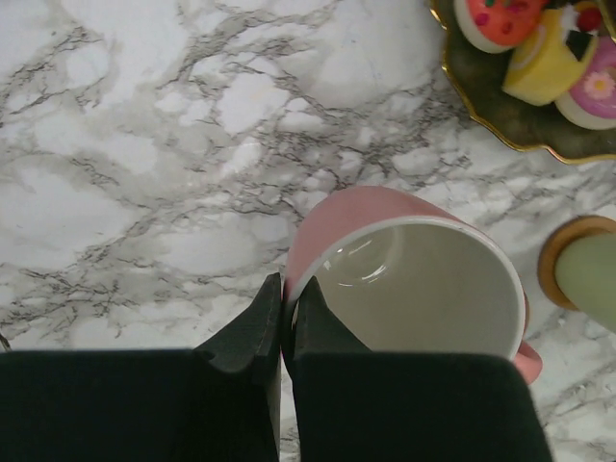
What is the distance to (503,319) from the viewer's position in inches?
5.25

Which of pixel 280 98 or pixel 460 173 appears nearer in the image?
pixel 280 98

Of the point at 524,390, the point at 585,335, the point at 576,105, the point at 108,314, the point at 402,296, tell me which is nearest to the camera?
the point at 524,390

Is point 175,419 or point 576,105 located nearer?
point 175,419

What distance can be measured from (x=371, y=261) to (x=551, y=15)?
0.22 metres

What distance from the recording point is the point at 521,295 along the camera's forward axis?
0.407ft

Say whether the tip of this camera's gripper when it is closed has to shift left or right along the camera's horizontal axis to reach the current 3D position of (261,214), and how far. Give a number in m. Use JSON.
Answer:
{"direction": "left", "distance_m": 0.035}

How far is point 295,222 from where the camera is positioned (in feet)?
1.06

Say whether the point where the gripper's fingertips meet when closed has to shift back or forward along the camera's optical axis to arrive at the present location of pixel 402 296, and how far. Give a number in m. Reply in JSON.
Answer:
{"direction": "forward", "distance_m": 0.049}

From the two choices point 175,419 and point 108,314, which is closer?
point 175,419

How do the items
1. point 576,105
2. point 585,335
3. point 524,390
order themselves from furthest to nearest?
point 585,335, point 576,105, point 524,390

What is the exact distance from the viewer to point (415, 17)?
0.30m

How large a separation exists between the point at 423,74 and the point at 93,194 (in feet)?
0.94

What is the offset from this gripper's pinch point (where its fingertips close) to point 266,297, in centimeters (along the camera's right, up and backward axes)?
(-0.7, 0.0, 3.3)

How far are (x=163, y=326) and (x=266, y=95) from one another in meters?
0.22

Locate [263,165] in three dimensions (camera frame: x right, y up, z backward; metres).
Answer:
(-0.040, 0.058, -0.311)

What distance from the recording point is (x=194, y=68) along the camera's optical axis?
29.3 centimetres

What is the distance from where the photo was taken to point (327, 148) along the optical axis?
1.026 feet

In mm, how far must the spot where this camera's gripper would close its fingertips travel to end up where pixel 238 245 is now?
183

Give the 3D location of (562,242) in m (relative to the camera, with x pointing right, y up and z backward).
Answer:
(0.226, -0.006, -0.336)

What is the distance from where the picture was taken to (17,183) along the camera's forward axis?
11.79 inches

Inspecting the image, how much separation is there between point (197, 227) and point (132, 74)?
129mm

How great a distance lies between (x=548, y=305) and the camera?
35.5 centimetres

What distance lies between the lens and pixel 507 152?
32.4 centimetres

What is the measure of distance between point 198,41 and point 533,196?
0.31 m

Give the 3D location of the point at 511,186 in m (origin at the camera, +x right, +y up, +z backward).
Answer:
(0.177, 0.044, -0.330)

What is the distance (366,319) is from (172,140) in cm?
21.2
